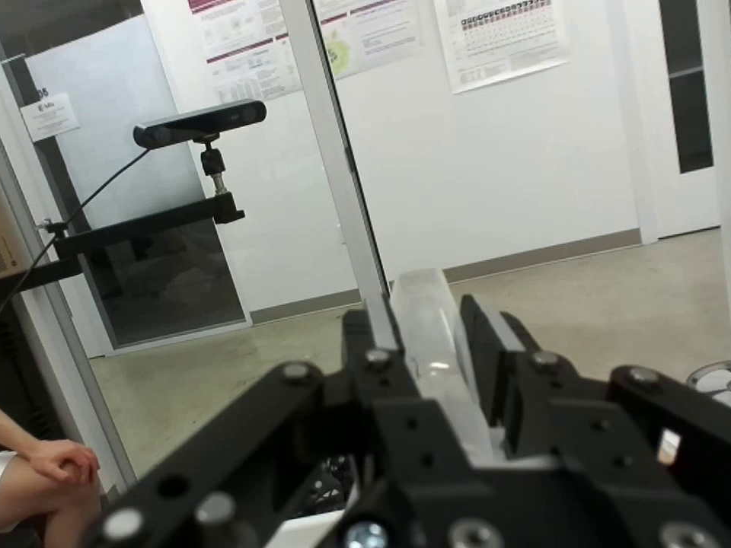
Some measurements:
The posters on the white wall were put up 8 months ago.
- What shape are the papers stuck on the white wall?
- The papers on the wall are rectangular.
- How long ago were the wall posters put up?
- The wall posters were put up 8 months ago.
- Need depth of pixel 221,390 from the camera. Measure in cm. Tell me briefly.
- The camera sees pixel 221,390 at a depth of 297 cm.
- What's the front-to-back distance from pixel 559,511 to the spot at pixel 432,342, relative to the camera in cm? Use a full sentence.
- The spot at pixel 432,342 is farther from the camera than pixel 559,511 by 7 cm.
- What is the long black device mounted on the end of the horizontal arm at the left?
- A camera or depth sensor
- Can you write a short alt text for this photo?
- A black robot gripper holds a pale, translucent object in a room with glass panels and posters on a white wall.
